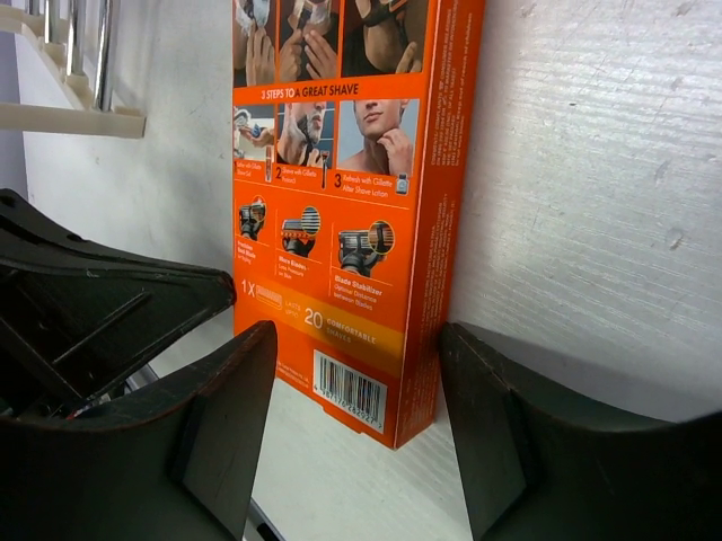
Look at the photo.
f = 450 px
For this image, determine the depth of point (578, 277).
approx. 12.0 cm
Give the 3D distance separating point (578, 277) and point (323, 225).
approx. 7.9 cm
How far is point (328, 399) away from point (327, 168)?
approx. 8.1 cm
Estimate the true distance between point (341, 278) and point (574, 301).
approx. 7.0 cm
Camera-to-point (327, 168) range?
approx. 14.3 cm
